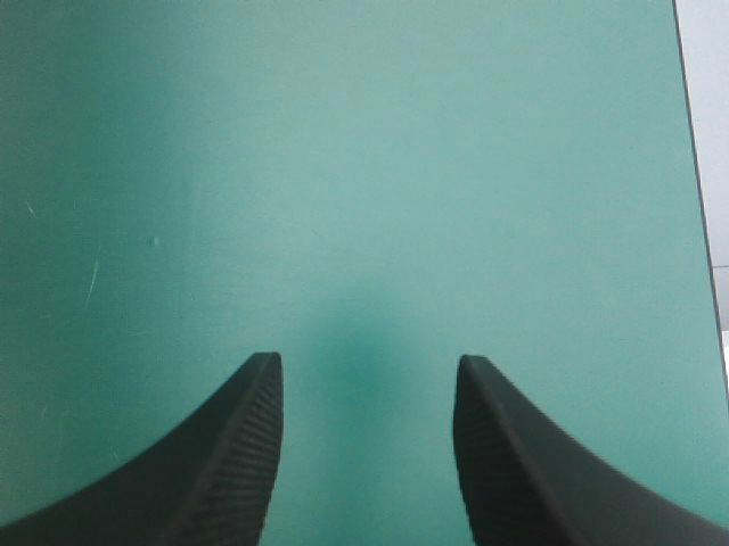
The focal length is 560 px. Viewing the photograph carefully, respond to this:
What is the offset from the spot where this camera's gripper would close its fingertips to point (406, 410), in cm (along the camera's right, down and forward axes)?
(2.3, 6.2, 20.1)

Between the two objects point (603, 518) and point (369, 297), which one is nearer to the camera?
point (603, 518)

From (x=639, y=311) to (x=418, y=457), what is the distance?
0.15m

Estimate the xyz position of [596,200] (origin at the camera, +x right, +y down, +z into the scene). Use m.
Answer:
(0.141, -0.028, 0.343)

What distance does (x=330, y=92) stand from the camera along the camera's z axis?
0.35 m

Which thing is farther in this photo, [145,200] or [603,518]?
[145,200]

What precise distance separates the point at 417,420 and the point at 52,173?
26.0cm

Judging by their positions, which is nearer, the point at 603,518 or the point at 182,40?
the point at 603,518

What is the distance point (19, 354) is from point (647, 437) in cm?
36.1

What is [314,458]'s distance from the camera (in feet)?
1.05

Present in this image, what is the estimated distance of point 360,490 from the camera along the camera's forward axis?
12.48 inches

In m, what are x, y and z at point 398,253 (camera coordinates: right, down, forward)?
(0.021, 0.004, 0.337)

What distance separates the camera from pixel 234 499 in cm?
8.4

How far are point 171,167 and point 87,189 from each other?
0.167 ft

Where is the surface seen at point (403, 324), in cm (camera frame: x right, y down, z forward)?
(2.4, 4.6, 33.0)

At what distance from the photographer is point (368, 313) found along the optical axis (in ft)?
1.09

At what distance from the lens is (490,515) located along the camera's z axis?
0.10 metres

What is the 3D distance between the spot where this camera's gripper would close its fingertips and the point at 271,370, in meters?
0.03

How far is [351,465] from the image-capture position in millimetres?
319

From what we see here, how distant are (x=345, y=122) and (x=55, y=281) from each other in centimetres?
19.5

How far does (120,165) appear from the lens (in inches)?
13.44

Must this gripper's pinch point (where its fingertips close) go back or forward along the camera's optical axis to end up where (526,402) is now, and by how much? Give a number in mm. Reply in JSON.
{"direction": "back", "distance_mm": 24}

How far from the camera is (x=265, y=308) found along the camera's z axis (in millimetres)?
331

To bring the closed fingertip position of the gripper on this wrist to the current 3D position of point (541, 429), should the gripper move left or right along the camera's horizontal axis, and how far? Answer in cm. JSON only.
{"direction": "right", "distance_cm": 2.7}

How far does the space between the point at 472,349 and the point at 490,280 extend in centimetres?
4.2
